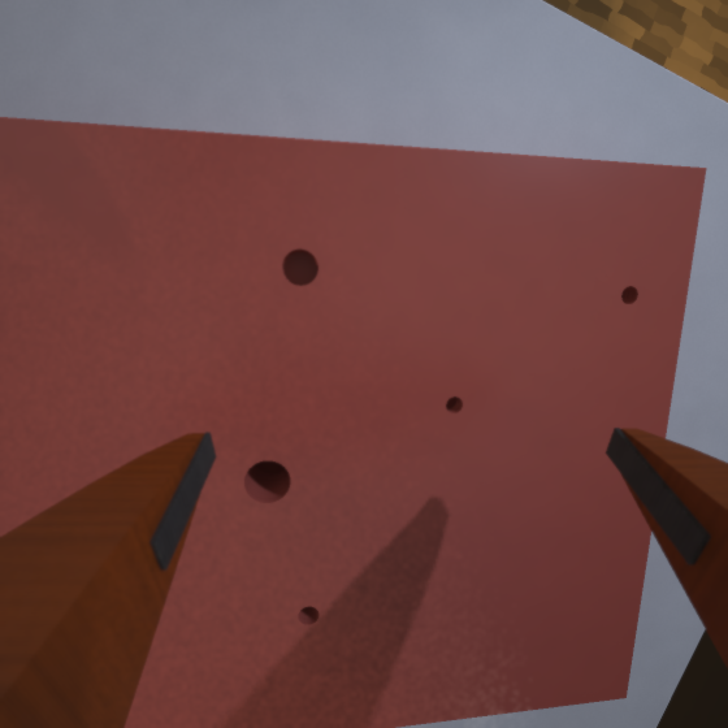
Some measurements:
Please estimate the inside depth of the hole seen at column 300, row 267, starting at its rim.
0.8 centimetres.

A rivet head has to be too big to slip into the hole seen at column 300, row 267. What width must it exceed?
0.9 centimetres.

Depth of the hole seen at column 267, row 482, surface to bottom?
1.9 centimetres.

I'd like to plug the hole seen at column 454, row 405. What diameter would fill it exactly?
0.5 centimetres.

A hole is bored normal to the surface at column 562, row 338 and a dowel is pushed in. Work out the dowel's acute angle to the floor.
90 deg.

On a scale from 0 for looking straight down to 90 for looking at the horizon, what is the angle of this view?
13 deg.

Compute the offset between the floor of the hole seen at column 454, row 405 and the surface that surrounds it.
0.5 centimetres.

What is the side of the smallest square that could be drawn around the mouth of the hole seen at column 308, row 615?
0.6 centimetres.

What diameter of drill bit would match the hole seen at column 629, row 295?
0.5 centimetres.

